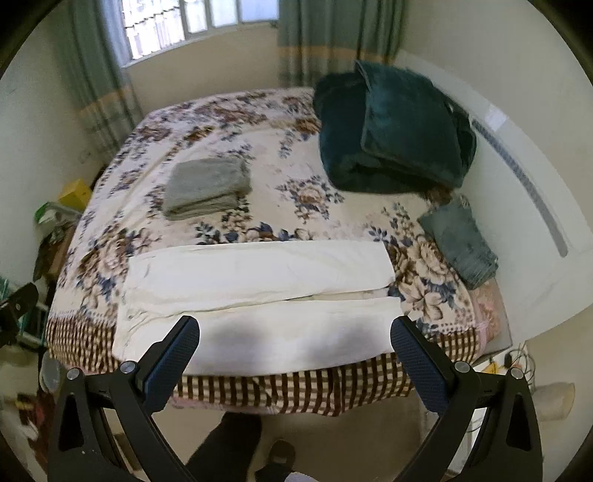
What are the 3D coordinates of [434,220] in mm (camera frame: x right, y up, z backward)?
(506, 117, -721)

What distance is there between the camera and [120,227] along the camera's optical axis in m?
0.697

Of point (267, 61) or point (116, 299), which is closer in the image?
point (116, 299)

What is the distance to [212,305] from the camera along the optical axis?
548mm

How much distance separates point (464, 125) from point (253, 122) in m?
1.005

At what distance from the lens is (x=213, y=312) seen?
0.542 meters

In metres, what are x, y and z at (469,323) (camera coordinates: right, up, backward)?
(0.547, -0.225, -0.540)

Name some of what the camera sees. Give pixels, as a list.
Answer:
- window [193, 22]

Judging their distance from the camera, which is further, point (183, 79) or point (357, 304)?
point (183, 79)

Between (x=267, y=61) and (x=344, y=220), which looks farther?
(x=267, y=61)

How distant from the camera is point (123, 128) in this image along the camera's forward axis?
1.371m

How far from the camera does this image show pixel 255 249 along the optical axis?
64.4cm

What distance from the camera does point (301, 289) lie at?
0.582m

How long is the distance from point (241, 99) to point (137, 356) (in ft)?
4.770

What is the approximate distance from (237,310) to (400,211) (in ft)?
2.095

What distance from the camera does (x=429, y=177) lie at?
0.635m

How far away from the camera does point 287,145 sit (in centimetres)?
92.5

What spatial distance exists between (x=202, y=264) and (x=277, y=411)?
442 millimetres
